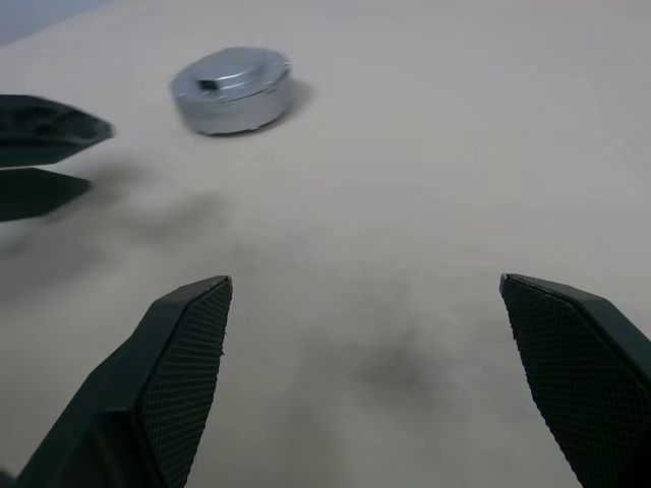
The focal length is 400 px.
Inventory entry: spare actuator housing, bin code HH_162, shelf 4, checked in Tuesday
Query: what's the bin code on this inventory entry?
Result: The bin code is HH_162.
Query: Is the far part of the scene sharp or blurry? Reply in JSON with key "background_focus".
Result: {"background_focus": "blurry"}
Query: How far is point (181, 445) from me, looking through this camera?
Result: 0.069 m
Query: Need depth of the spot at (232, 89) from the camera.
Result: 0.276 m
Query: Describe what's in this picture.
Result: Dark gripper fingers reach in over a pale, smooth surface, with a short silvery-grey cylindrical object near the top left.
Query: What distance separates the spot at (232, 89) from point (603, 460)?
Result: 0.276 m
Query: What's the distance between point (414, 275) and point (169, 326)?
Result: 0.130 m
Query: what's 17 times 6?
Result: 17 times 6 is 102.
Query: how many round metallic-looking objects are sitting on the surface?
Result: Just one
